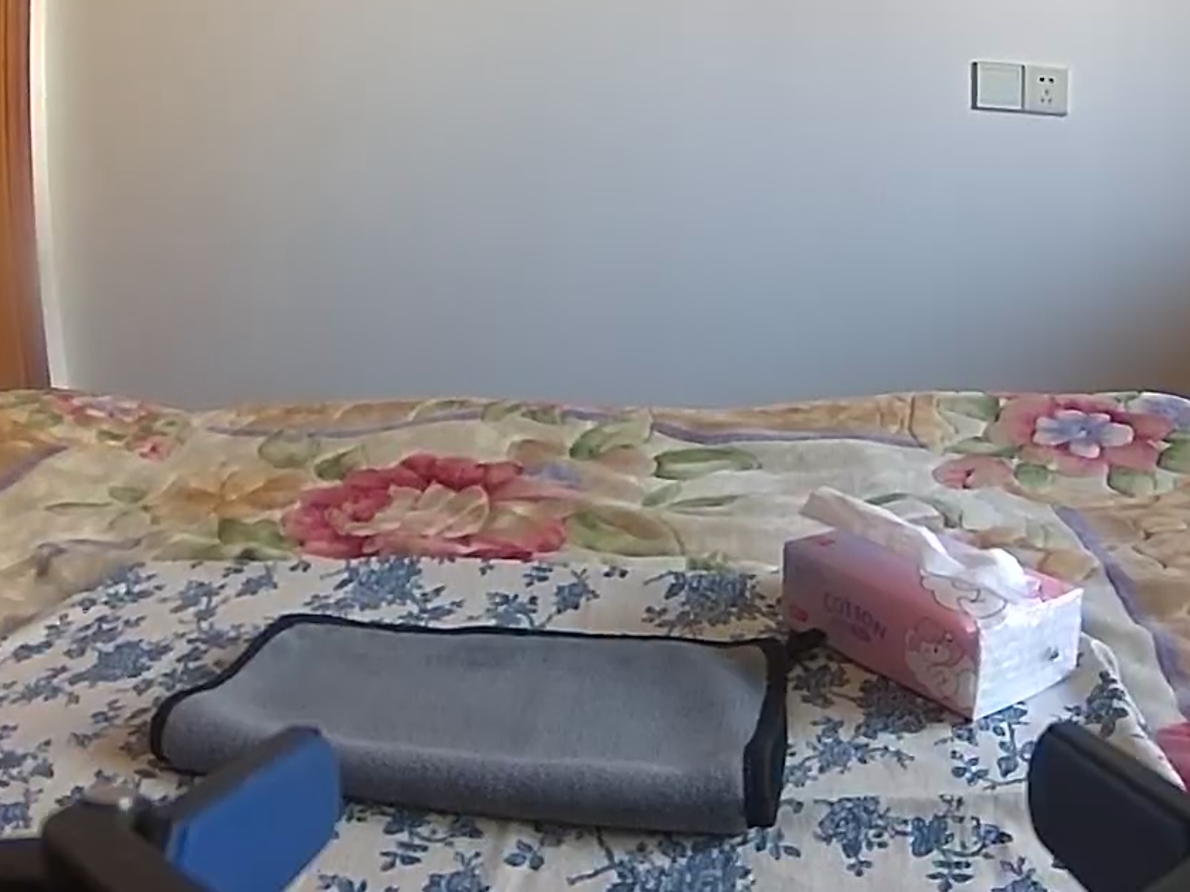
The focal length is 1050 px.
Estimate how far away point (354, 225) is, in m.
1.824
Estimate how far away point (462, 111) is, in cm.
174.1
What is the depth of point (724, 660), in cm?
55.7
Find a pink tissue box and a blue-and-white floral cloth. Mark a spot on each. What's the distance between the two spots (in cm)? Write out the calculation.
Pink tissue box: at (969, 647), depth ≈ 49.8 cm
Blue-and-white floral cloth: at (898, 884), depth ≈ 38.7 cm
Offset across the image ≈ 9.5 cm
Depth offset = 49.8 - 38.7 = 11.1 cm
Distance = √(offset across the image² + depth offset²) = √(9.5² + 11.1²) = 14.6 cm
